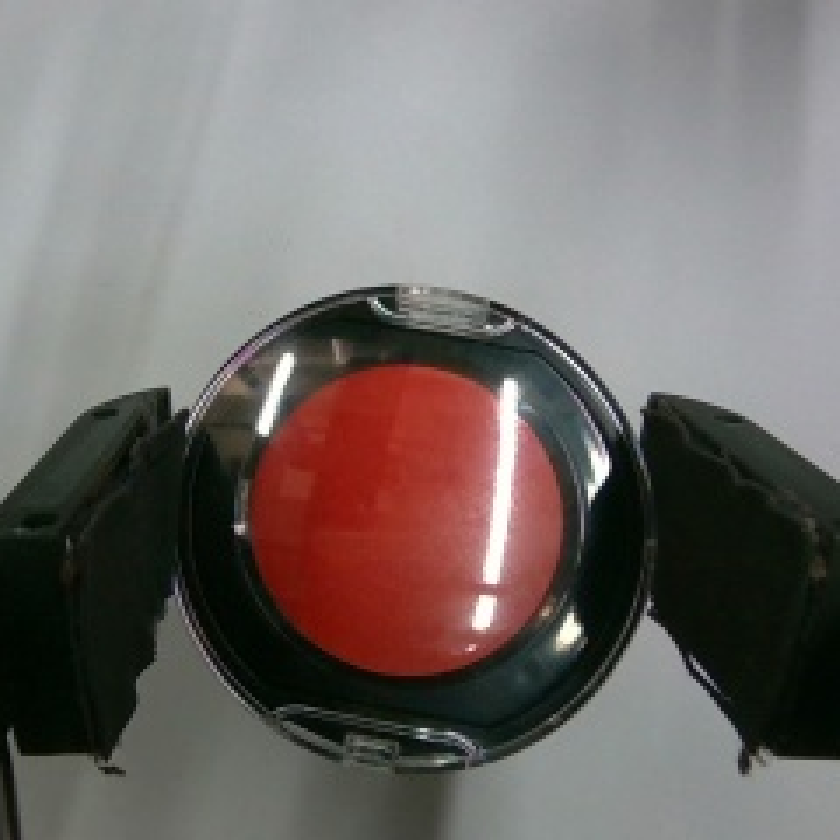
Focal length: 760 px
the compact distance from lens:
0.09 metres.
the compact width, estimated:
0.05 metres.
